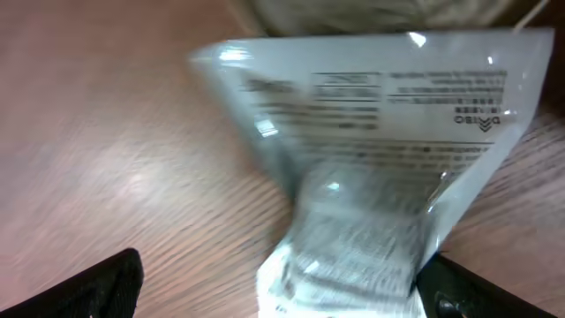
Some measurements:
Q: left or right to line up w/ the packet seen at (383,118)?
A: right
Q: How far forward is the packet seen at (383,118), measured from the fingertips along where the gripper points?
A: approx. 2.3 centimeters
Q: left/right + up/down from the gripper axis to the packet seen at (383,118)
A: 3.6 centimeters right, 4.3 centimeters up
